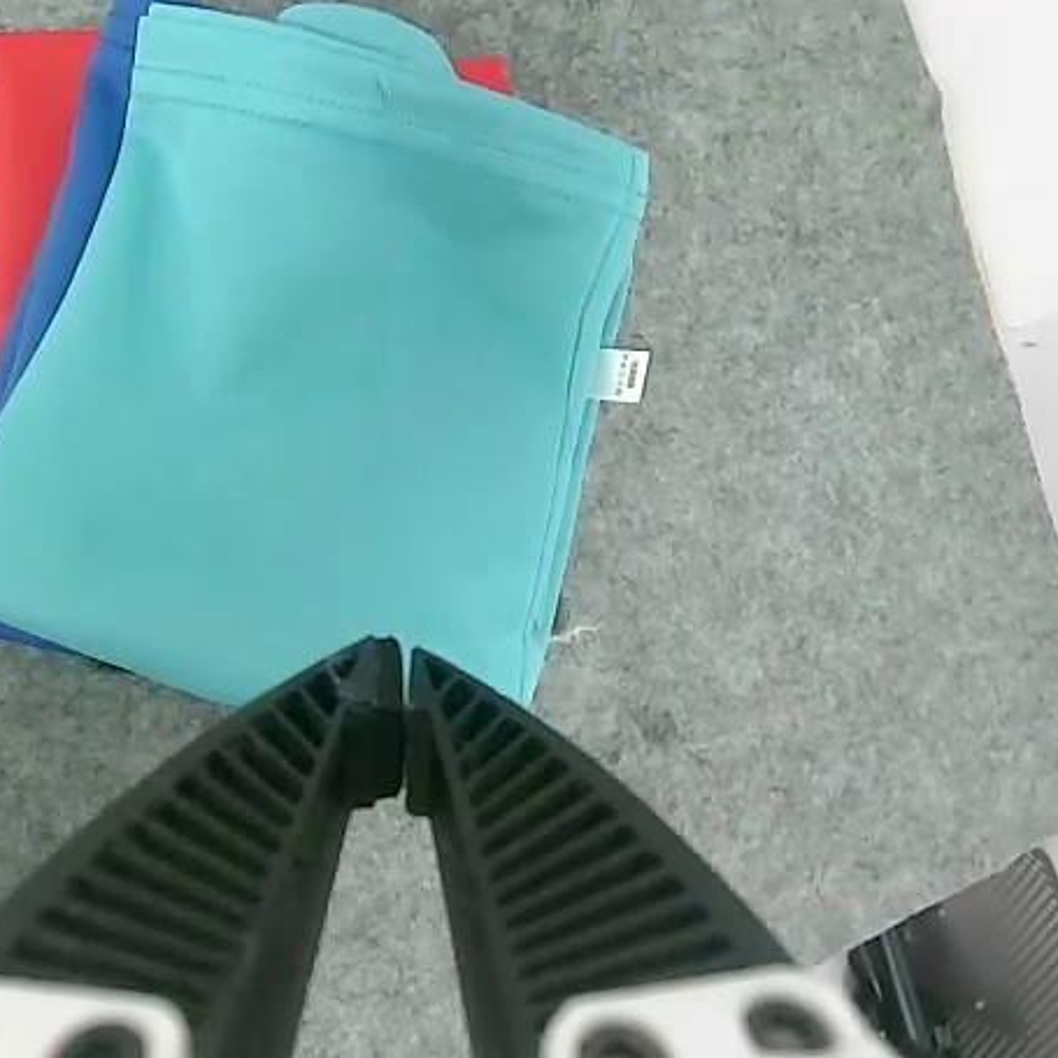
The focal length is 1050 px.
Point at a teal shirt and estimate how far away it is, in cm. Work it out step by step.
Position in the image: (289, 340)
Endpoints: (208, 699), (400, 19)
Apparent span = √((400 - 208)² + (699 - 19)²) = 707 px
Actual span ≈ 17.1 cm
Distance = focal length × actual span / apparent span = 1050 × 17.1 / 707 = 25.4 cm
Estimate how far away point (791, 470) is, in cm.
38.9
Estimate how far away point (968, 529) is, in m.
0.416
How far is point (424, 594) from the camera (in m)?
0.244
